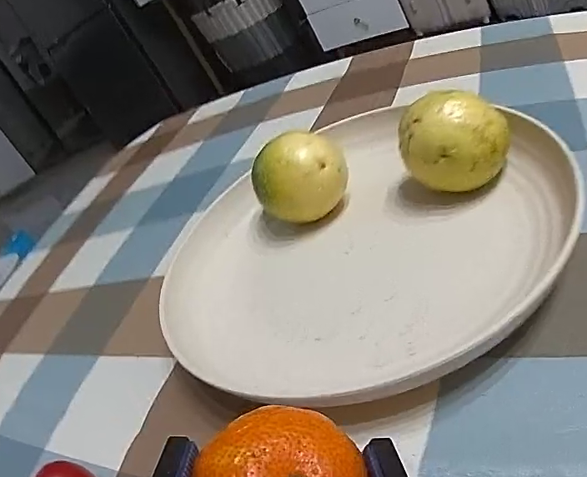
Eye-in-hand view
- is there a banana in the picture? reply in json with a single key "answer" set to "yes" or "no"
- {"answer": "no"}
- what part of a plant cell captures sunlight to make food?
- the chloroplast
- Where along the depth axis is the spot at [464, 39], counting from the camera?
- 0.38 m
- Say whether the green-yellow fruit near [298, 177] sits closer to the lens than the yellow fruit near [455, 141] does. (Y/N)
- N
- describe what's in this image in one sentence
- a gripper holds an orange fruit next to a cream plate with two yellow-green fruits on it, on a table with a blue, brown and white checked cloth.
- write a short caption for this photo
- fruit and a pale plate on a checked tablecloth.
